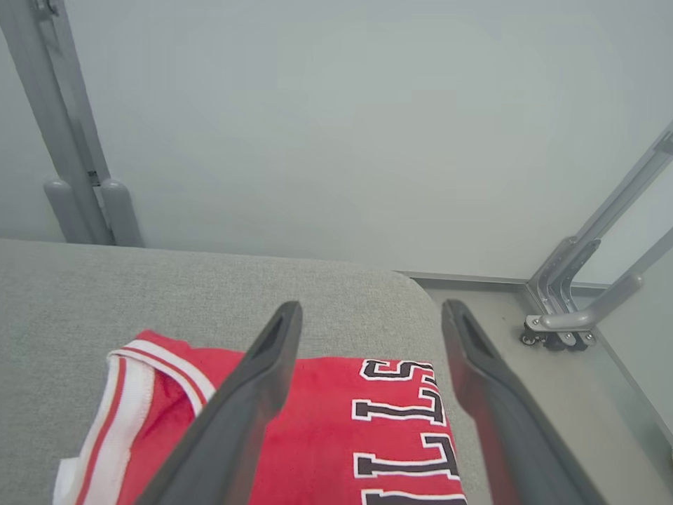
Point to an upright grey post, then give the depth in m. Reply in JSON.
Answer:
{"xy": [69, 148], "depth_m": 0.520}

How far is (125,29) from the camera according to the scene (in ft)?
1.39

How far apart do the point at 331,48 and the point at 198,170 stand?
0.28 meters

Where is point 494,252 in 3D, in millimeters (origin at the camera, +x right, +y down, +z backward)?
(371, 1, -786)

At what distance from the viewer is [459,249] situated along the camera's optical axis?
76.2cm

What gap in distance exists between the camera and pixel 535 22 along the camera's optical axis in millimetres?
440

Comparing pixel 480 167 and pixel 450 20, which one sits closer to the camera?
pixel 450 20

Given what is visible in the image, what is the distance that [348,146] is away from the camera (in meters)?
0.56

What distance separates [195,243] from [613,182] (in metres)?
0.84

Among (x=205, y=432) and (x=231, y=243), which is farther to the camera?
(x=231, y=243)

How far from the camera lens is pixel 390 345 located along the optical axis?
311 mm

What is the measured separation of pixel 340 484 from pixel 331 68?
0.47 meters

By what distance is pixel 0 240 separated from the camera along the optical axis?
0.32 meters

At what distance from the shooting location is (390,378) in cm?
23.8

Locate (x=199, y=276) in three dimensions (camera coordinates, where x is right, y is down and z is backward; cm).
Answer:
(-12.5, 2.2, -32.9)

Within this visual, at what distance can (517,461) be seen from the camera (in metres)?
0.06

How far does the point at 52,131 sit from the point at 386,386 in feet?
1.85

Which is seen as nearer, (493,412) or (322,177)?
(493,412)
